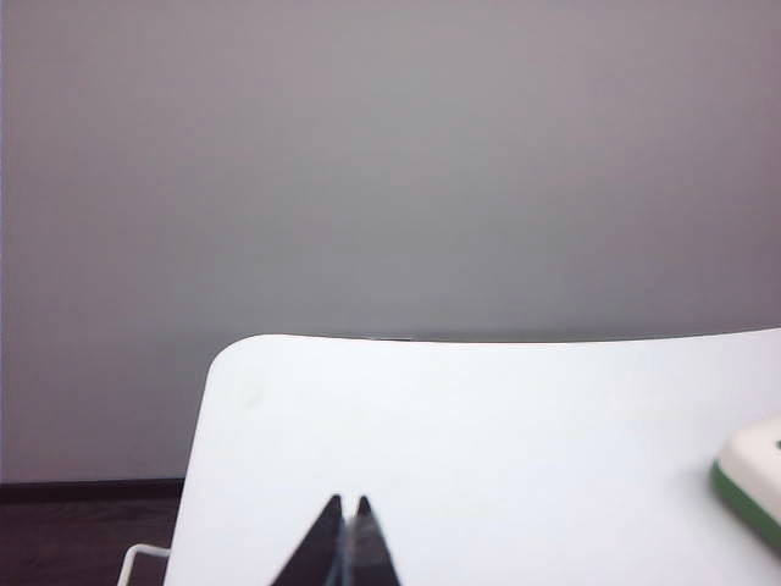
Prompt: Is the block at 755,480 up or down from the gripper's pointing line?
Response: down

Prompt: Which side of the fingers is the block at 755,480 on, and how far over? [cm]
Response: right by 23.4

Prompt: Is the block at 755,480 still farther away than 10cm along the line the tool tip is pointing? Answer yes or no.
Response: Yes.

